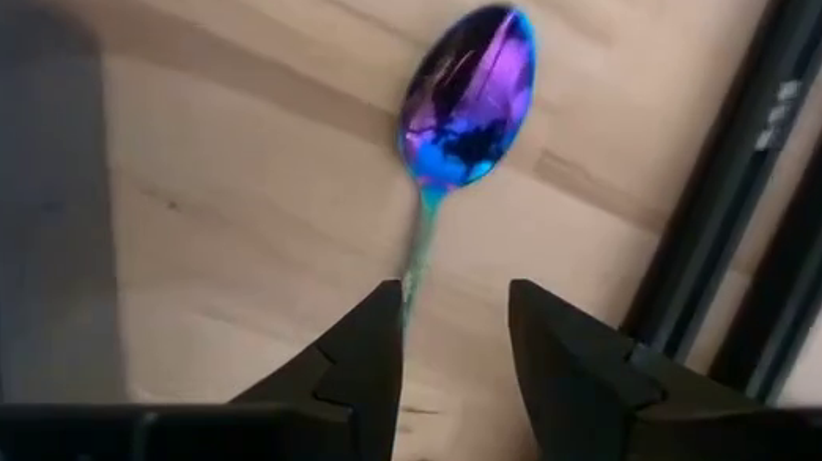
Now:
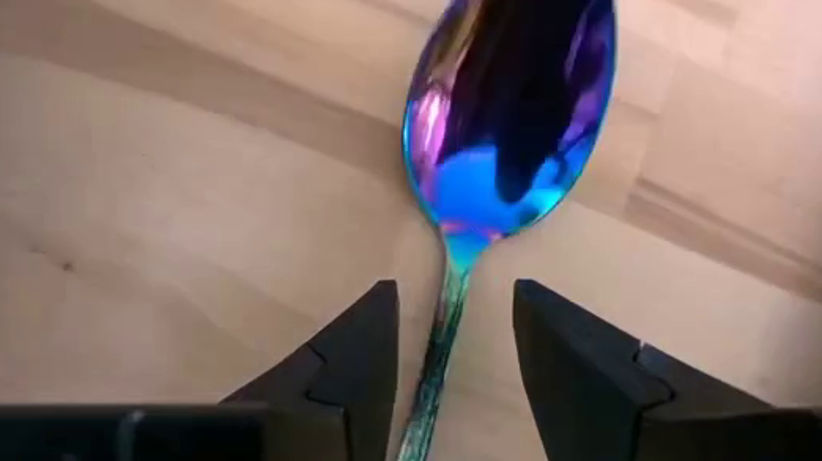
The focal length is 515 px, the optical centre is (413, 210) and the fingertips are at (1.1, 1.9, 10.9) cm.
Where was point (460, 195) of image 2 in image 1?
[433, 165]
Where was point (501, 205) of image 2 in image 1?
[458, 171]
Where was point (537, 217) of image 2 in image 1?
[480, 178]
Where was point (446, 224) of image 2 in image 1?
[422, 181]
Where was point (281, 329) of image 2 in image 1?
[320, 248]
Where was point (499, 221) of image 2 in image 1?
[456, 180]
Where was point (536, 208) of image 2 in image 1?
[479, 172]
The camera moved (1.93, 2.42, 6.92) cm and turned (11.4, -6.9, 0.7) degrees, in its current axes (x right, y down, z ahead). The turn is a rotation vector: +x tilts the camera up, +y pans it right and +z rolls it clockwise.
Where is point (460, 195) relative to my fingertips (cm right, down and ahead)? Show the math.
Same point in image 1: (433, 165)
Lens distortion: small
With the camera's turn undone = (433, 165) rotated by (-11.4, 6.9, -0.7) degrees = (496, 267)
Parallax in y = 267 − 195 = 72 px
Pixels from centre = 267 − 210 = 57 px
Depth = (focal length × move down − pixels from centre × move ahead) ÷ parallax = (515 × 2.42 − 57 × 6.92) ÷ 72 = (1246.3 − 394.44) ÷ 72 = 851.86 ÷ 72 = 11.8 cm
Right of the camera = (x − centre x) × depth ÷ focal length = (460 − 413) × 11.8 ÷ 515 = 1.1 cm
Down from the camera = (y − centre y) × depth ÷ focal length = (195 − 210) × 11.8 ÷ 515 = -0.3 cm
Offset = (right, down, depth) − fingertips = (1.1, -0.3, 11.8) − (1.1, 1.9, 10.9) = (0.0, -2.2, 0.9) cm
Between the fingers? no
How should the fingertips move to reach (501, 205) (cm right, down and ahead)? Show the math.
Same point in image 1: (458, 171)
Lens distortion: small
With the camera's turn undone = (458, 171) rotated by (-11.4, 6.9, -0.7) degrees = (522, 273)
Parallax in y = 273 − 205 = 68 px
Pixels from centre = 273 − 210 = 63 px
Depth = (focal length × move down − pixels from centre × move ahead) ÷ parallax = (515 × 2.42 − 63 × 6.92) ÷ 68 = (1246.3 − 435.96) ÷ 68 = 810.34 ÷ 68 = 11.9 cm
Right of the camera = (x − centre x) × depth ÷ focal length = (501 − 413) × 11.9 ÷ 515 = 2.0 cm
Down from the camera = (y − centre y) × depth ÷ focal length = (205 − 210) × 11.9 ÷ 515 = -0.1 cm
Offset = (right, down, depth) − fingertips = (2.0, -0.1, 11.9) − (1.1, 1.9, 10.9) = (0.9, -2.0, 1.0) cm
Between the fingers? no
